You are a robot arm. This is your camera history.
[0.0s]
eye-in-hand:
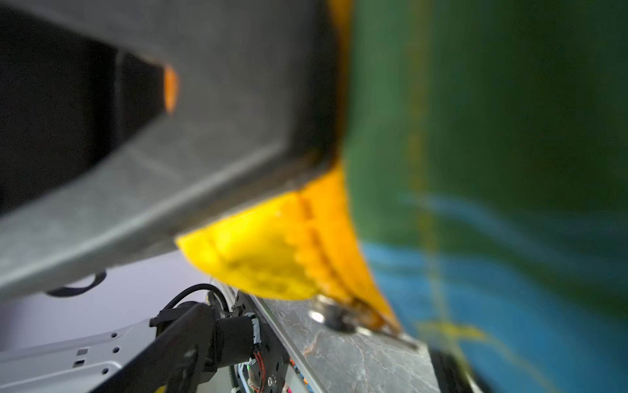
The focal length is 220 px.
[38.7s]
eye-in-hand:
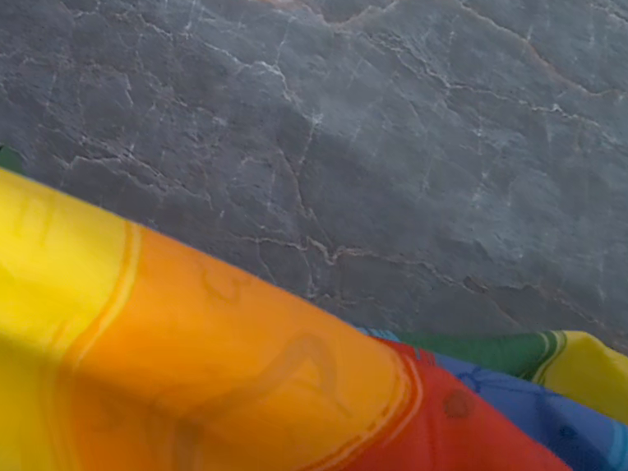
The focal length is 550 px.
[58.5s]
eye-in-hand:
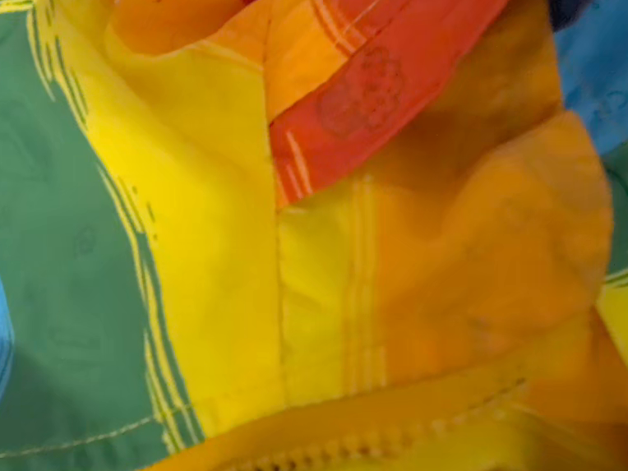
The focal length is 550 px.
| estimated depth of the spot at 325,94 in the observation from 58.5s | 5.1 inches |
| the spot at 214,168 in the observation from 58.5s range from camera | 5.0 inches |
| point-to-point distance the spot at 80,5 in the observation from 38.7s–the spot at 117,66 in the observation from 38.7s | 1.2 inches |
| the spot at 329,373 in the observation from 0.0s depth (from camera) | 9.7 inches |
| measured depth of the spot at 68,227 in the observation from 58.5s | 5.2 inches |
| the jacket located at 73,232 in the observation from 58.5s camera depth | 5.1 inches |
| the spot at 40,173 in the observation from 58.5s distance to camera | 5.3 inches |
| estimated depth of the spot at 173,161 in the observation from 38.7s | 8.3 inches |
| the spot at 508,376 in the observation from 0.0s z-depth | 1.4 inches |
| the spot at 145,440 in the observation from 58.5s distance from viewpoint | 4.6 inches |
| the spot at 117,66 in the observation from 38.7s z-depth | 8.3 inches |
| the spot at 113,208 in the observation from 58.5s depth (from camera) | 5.0 inches |
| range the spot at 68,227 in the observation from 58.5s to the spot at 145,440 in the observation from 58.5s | 2.1 inches |
